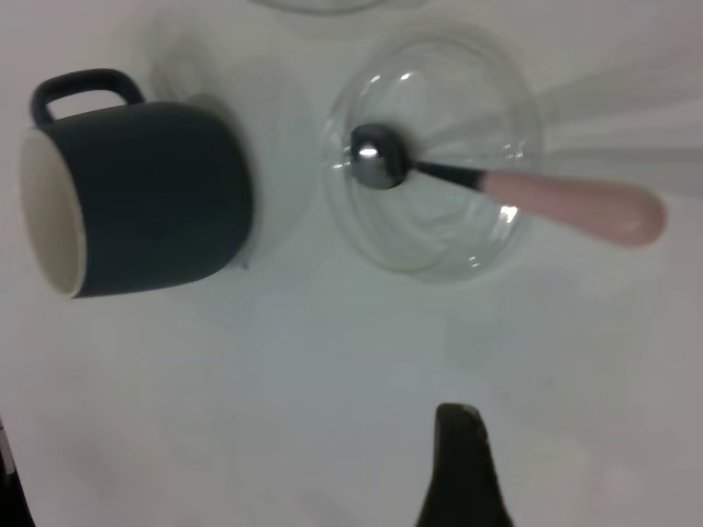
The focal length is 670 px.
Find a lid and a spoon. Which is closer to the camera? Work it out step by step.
Lid: pixel (445, 88), depth ≈ 24.1 cm
Spoon: pixel (618, 213), depth ≈ 15.3 cm
Depths: 15.3 < 24.1
Closer to the camera: spoon
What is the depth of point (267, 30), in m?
0.305
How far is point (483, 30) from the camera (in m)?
0.225
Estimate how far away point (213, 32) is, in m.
0.336
